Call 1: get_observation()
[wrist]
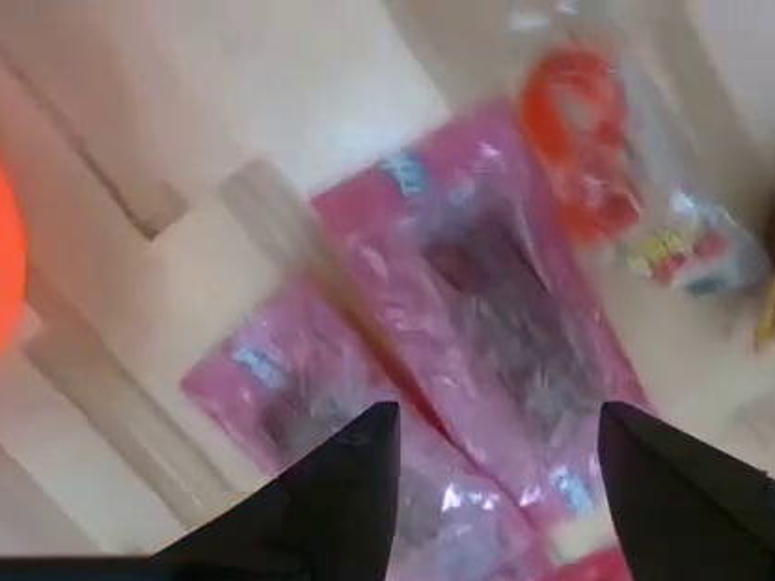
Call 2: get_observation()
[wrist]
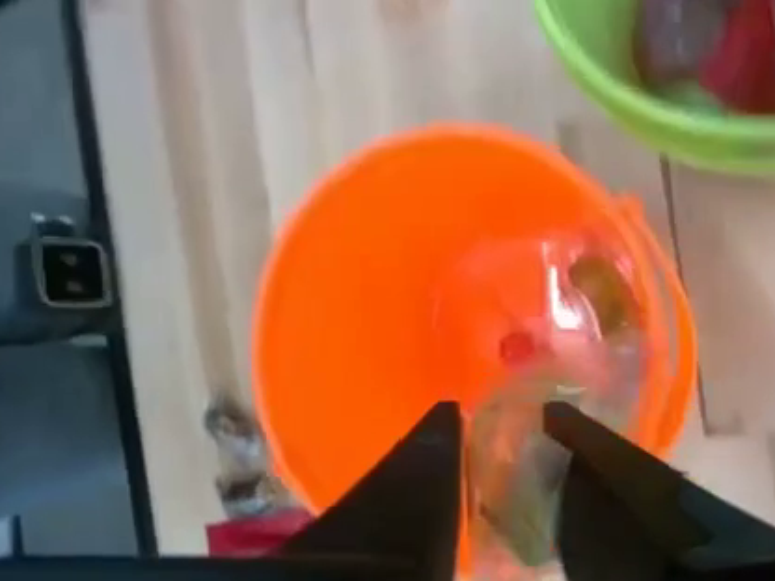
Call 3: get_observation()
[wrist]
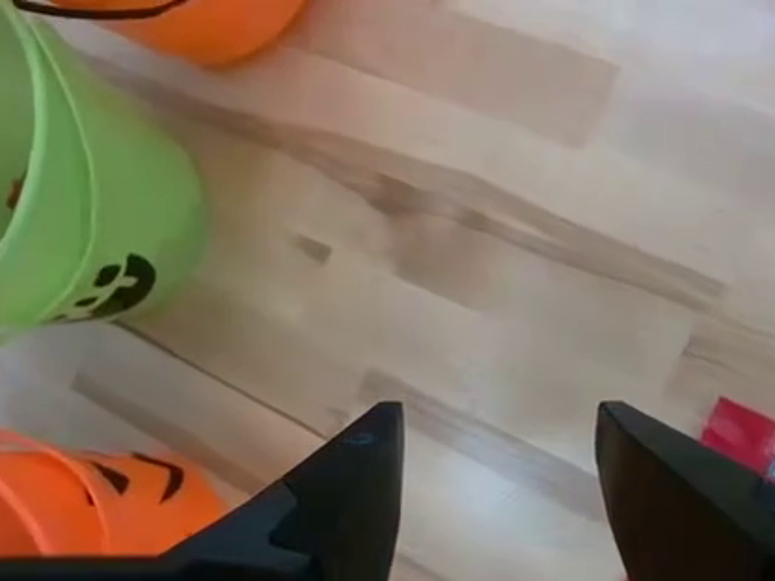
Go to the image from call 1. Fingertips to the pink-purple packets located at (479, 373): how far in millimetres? 61
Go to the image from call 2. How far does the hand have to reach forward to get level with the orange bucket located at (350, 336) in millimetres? 147
